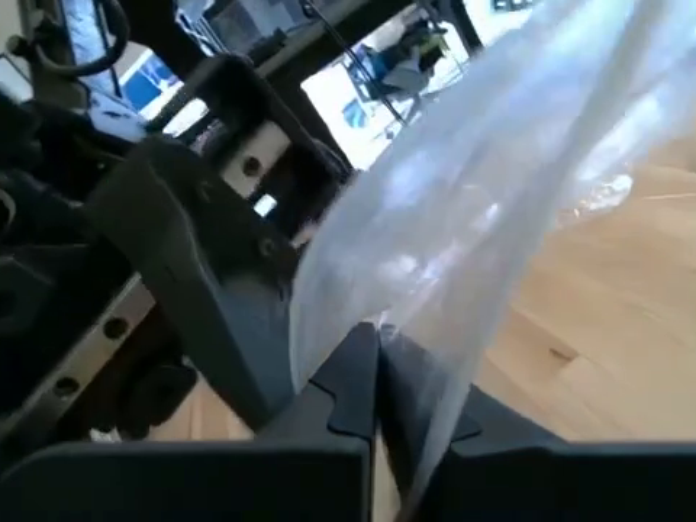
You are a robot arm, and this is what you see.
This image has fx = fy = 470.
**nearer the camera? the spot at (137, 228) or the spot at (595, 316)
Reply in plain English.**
The spot at (137, 228).

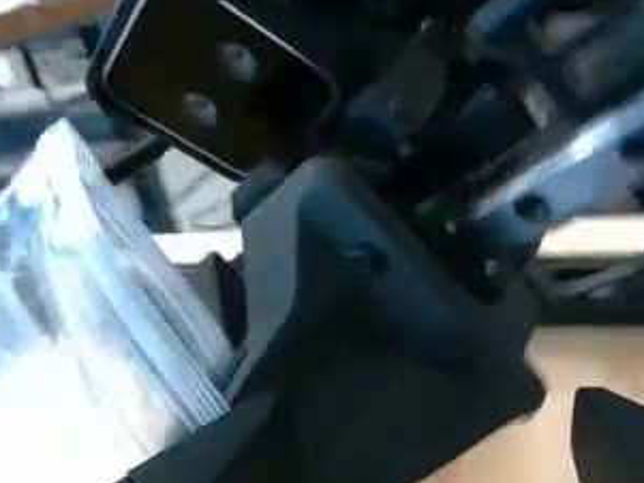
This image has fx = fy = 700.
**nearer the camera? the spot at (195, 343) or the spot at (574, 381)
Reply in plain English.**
The spot at (195, 343).

